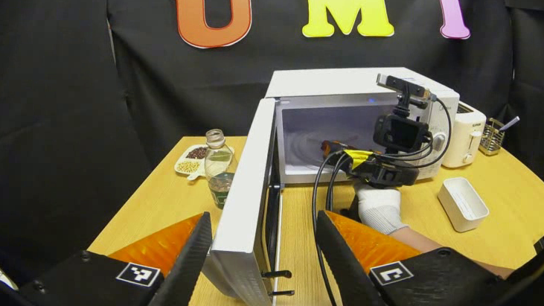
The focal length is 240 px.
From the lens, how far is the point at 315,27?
684 millimetres

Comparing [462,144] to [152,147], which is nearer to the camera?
[462,144]

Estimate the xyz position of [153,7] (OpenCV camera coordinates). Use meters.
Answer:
(-0.425, -0.558, 0.611)

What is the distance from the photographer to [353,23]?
670 mm

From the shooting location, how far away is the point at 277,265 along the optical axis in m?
0.362

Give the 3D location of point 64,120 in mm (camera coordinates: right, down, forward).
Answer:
(-682, -81, 555)

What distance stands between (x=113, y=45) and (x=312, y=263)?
0.962m

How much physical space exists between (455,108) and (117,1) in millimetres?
1110

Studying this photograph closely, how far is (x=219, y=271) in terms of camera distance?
15.0 cm

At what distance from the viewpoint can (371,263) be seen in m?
0.091

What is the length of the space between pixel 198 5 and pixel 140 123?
1.794ft

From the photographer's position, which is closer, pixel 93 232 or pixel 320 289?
pixel 320 289

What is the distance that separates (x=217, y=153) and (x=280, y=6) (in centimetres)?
62.5

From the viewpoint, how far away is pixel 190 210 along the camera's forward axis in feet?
1.586

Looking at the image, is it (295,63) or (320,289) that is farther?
(295,63)

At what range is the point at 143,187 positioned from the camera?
1.785ft

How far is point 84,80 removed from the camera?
0.585 m
